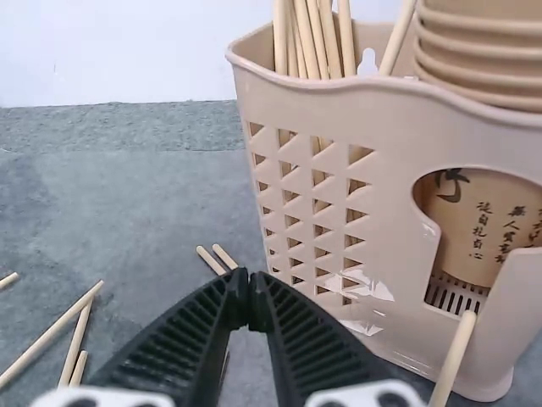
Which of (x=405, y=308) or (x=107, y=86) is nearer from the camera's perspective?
(x=405, y=308)

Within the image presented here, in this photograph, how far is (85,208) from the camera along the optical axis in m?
0.347

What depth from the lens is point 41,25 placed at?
1.496 ft

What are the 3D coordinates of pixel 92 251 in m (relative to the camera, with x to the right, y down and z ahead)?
(-0.149, 0.038, 0.306)

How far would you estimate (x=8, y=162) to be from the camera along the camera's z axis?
1.381ft

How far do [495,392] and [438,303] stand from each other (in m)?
0.072

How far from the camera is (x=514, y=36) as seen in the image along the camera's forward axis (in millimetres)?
92

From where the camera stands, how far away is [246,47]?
155 mm

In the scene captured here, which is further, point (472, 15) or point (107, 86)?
point (107, 86)

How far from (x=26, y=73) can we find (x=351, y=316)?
531mm

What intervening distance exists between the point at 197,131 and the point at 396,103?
13.37 inches

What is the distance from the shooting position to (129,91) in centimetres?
49.6

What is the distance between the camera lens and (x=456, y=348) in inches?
6.10

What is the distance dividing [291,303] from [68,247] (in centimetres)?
27.0

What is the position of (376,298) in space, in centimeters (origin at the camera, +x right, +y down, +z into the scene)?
(4.6, 4.5, 18.3)

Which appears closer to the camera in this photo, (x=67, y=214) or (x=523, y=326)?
(x=523, y=326)

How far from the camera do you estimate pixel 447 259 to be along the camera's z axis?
0.503 ft

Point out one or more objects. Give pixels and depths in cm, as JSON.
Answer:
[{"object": "grey felt-like table cover", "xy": [111, 195], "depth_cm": 35.7}, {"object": "beige perforated plastic basket", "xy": [356, 170], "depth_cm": 13.9}]
